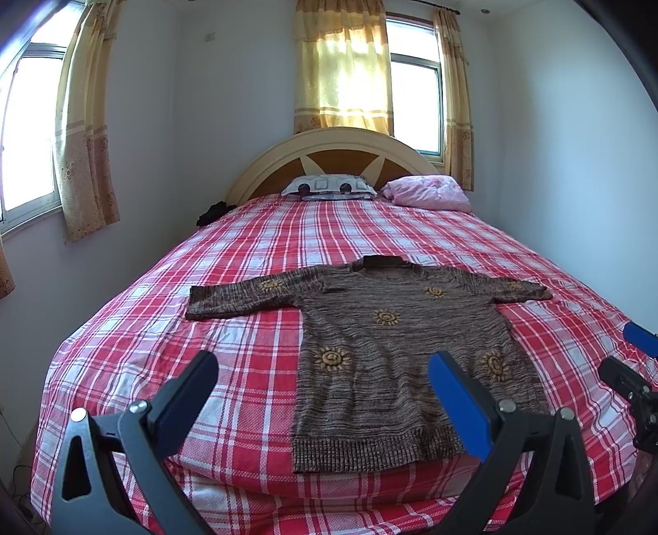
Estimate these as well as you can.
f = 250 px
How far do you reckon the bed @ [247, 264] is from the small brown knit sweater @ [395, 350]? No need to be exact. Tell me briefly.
My estimate is 49 cm.

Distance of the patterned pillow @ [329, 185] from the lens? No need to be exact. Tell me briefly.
Close to 158 cm.

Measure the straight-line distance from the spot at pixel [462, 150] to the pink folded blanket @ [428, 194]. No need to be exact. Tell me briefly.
The distance is about 75 cm.

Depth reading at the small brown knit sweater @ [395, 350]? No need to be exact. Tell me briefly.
Roughly 37 cm from the viewpoint.

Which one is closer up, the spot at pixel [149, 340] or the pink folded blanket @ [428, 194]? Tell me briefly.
The spot at pixel [149, 340] is closer.

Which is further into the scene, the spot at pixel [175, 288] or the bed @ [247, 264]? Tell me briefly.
It's the bed @ [247, 264].

